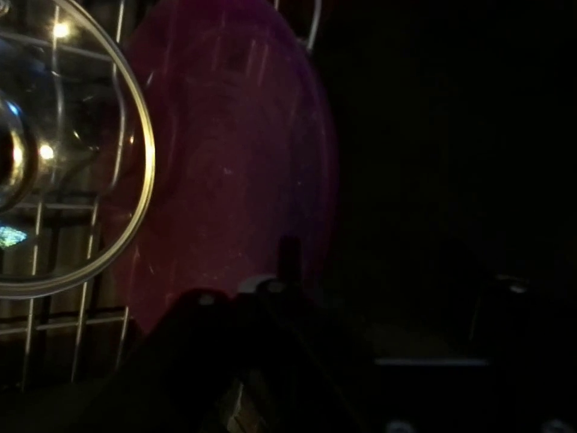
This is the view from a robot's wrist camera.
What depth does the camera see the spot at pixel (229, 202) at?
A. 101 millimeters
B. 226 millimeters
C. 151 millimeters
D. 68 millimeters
B. 226 millimeters
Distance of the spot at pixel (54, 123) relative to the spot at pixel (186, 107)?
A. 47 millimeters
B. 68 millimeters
B. 68 millimeters
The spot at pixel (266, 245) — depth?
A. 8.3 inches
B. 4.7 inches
A. 8.3 inches
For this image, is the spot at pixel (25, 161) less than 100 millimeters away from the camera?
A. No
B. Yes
A. No
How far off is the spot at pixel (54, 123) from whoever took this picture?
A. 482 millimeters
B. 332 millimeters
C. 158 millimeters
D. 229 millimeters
D. 229 millimeters
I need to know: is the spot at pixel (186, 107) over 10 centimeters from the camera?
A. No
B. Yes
B. Yes
